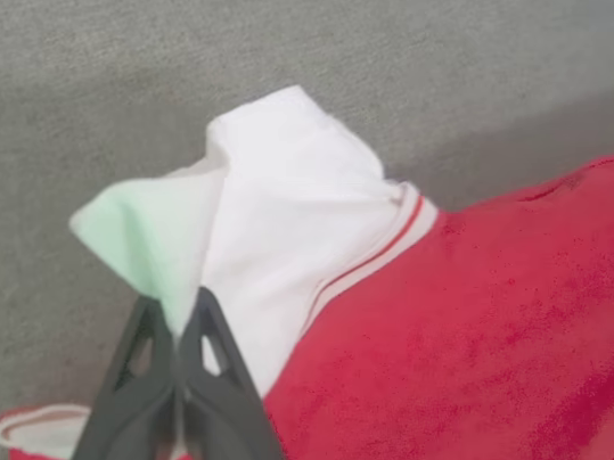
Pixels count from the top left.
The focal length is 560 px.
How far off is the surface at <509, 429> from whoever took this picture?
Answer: approximately 26.5 centimetres
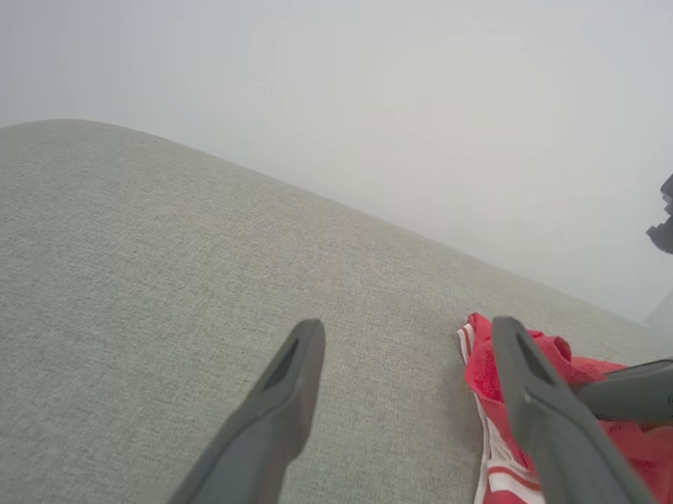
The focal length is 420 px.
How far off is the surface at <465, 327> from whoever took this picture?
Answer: approximately 30.0 centimetres
